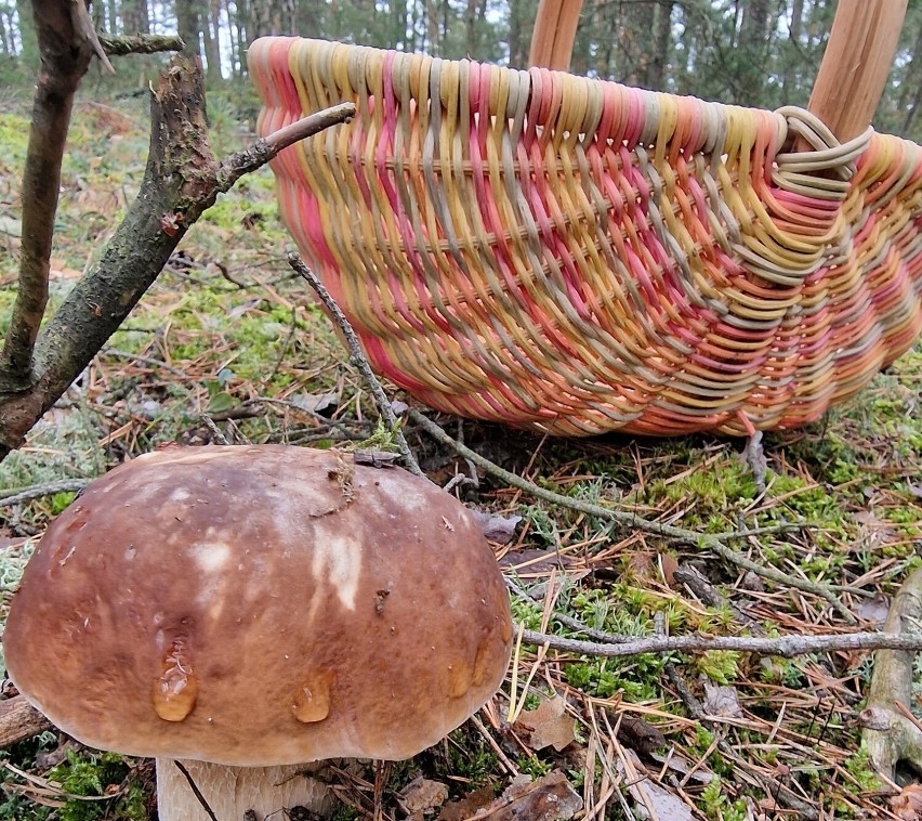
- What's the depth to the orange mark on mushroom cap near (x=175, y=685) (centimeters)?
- about 22.2 centimetres
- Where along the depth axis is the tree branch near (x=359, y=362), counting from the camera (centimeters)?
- about 33.7 centimetres
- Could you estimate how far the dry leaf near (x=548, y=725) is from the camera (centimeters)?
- about 29.7 centimetres
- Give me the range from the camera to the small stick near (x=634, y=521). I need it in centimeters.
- about 38.5 centimetres
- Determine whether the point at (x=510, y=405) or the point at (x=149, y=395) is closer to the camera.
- the point at (x=510, y=405)
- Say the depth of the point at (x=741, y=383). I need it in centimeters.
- about 39.8 centimetres
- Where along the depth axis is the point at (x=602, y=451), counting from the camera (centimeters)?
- about 44.2 centimetres
